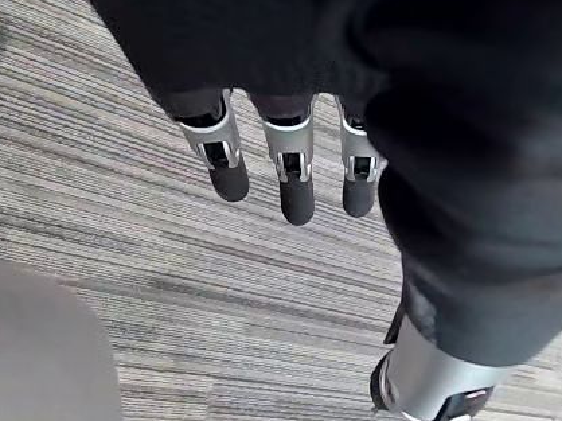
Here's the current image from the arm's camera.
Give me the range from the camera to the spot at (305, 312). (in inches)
24.5

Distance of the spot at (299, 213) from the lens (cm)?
19.8

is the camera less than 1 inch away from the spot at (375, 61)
no

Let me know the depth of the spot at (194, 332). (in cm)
58.3

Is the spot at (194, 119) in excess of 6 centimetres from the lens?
yes

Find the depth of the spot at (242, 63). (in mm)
81

